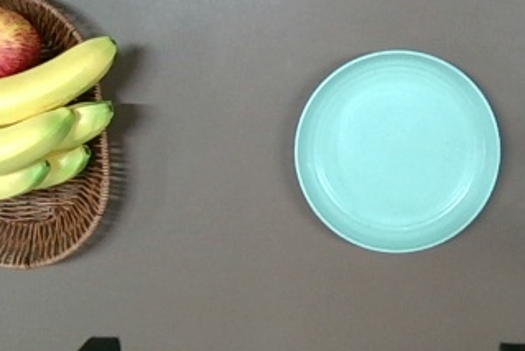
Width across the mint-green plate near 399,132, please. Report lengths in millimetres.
199 mm
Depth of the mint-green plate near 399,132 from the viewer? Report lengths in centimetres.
63.7 cm
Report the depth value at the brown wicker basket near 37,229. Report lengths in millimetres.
660 mm
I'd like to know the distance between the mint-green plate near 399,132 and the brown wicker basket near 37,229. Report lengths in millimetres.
388 mm
